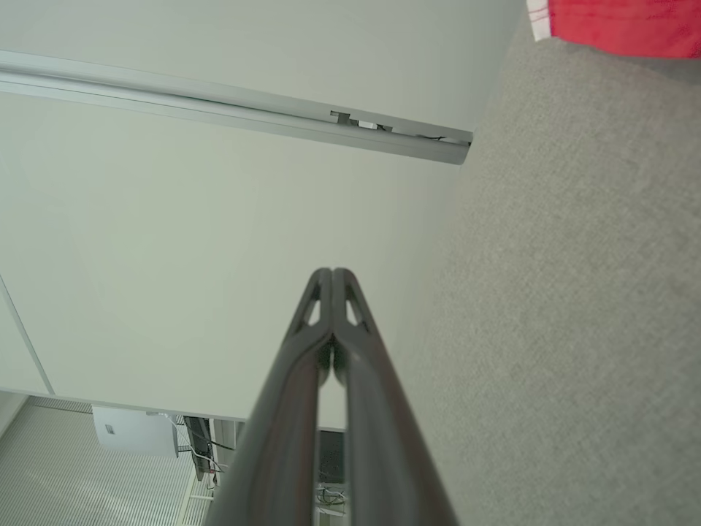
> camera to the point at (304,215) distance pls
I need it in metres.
0.748 m
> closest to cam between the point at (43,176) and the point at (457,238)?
the point at (457,238)
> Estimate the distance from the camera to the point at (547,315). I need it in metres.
0.206 m
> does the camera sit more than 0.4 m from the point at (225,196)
yes
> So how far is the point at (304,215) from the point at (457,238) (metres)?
0.448 m
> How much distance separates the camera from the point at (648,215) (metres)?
0.153 m
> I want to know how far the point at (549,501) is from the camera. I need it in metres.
0.186 m
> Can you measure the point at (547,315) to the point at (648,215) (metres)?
0.074 m
